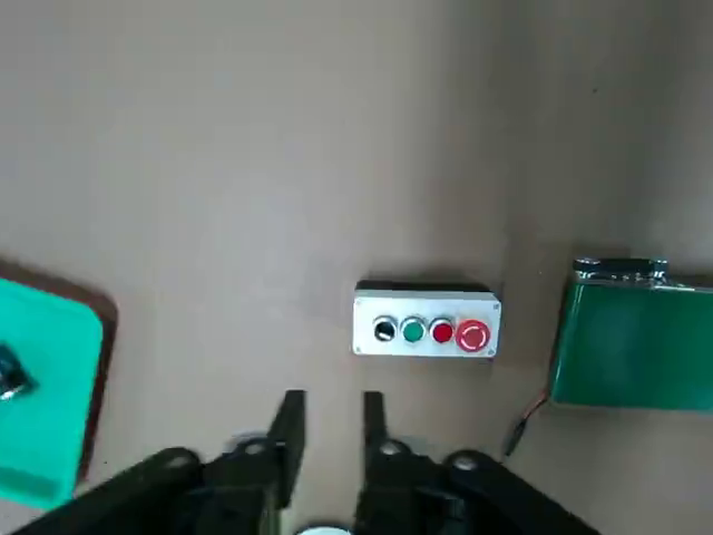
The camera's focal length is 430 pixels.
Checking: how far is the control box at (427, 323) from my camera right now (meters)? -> Around 0.500 meters.
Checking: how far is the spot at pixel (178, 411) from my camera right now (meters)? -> Around 0.618 meters.
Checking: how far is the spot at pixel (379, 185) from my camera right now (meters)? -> Around 0.529 meters.
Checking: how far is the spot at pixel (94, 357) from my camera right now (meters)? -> Around 0.565 meters.
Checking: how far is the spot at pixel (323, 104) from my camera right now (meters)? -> Around 0.506 meters.
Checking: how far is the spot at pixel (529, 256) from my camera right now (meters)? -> Around 0.546 meters.
